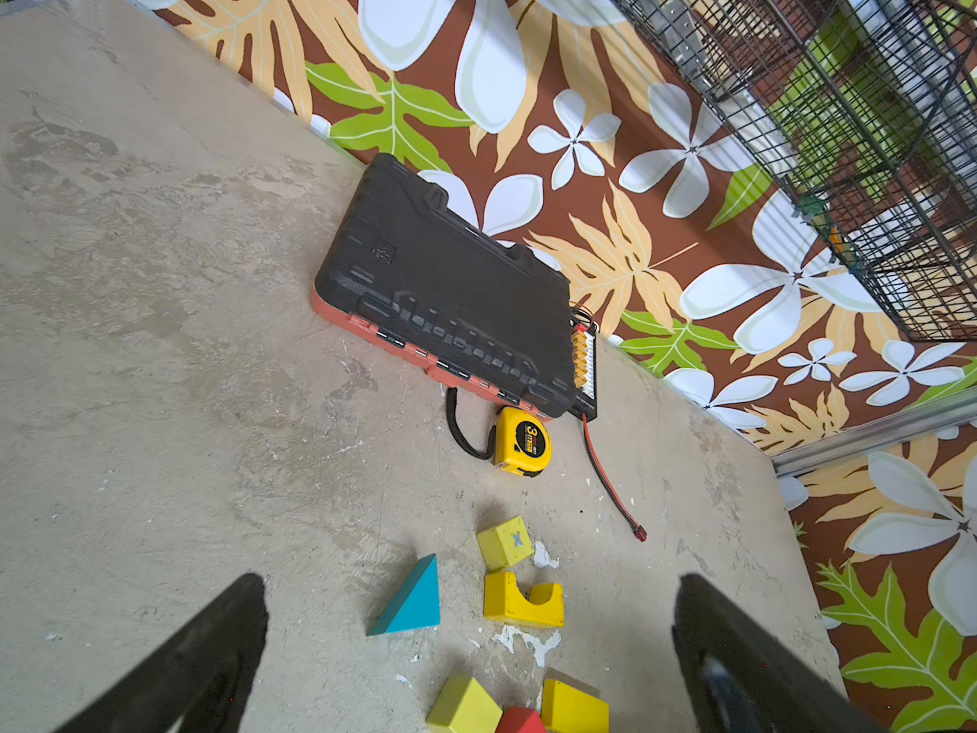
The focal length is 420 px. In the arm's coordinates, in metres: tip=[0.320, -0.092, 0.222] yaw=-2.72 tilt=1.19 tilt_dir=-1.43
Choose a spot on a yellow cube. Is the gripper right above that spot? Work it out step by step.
Yellow cube: pixel (503, 542)
Going straight down, the gripper lands at: (256, 661)
Gap right in the picture ~ 0.154 m
Gap up in the picture ~ 0.074 m
Picture right, in the arm's axes = (cos(yaw), sin(yaw)) = (cos(-2.72), sin(-2.72)) = (-0.912, -0.409)
Picture up, in the arm's axes = (-sin(yaw), cos(yaw)) = (0.409, -0.912)
Move = gap right * picture right + gap up * picture up = 0.154 * (-0.912, -0.409) + 0.074 * (0.409, -0.912) = (-0.110, -0.130) m
Goal = tip + move = (0.320, -0.092) + (-0.110, -0.130) = (0.210, -0.222) m
Distance to move = sqrt((-0.110)**2 + (-0.130)**2) = 0.170 m
Lined up (within 0.02 m)? 0.170 >= 0.02, so no
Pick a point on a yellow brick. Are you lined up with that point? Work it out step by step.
Yellow brick: pixel (541, 611)
Going straight down, the gripper lands at: (256, 661)
Gap right in the picture ~ 0.189 m
Gap up in the picture ~ 0.031 m
Picture right, in the arm's axes = (cos(yaw), sin(yaw)) = (cos(-2.72), sin(-2.72)) = (-0.912, -0.409)
Picture up, in the arm's axes = (-sin(yaw), cos(yaw)) = (0.409, -0.912)
Move = gap right * picture right + gap up * picture up = 0.189 * (-0.912, -0.409) + 0.031 * (0.409, -0.912) = (-0.160, -0.106) m
Goal = tip + move = (0.320, -0.092) + (-0.160, -0.106) = (0.160, -0.198) m
Distance to move = sqrt((-0.160)**2 + (-0.106)**2) = 0.192 m
Lined up (within 0.02 m)? 0.192 >= 0.02, so no
